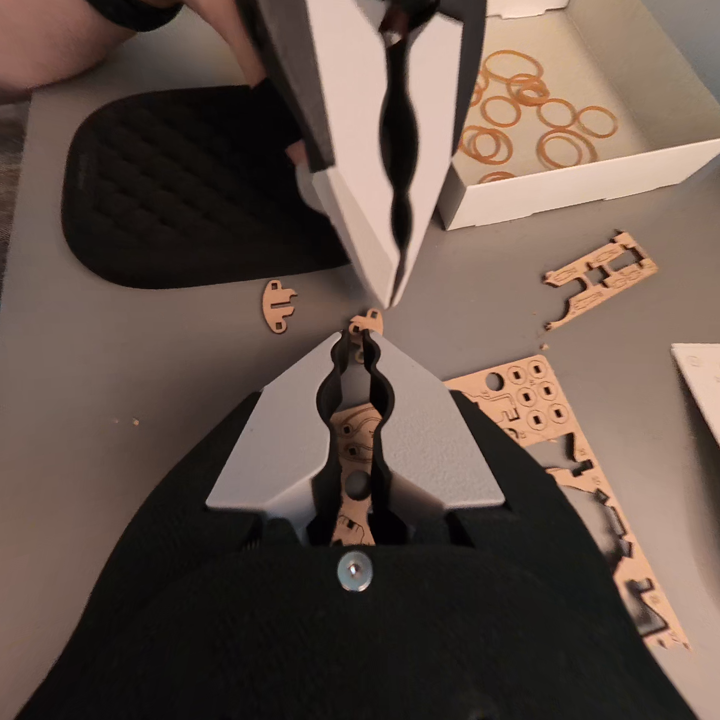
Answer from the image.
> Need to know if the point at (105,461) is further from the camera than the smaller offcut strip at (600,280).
no
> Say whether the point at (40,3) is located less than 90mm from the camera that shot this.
no
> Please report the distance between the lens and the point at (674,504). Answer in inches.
6in
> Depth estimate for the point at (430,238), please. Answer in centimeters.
18cm
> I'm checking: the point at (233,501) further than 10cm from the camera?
no
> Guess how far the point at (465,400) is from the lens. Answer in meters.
0.09m
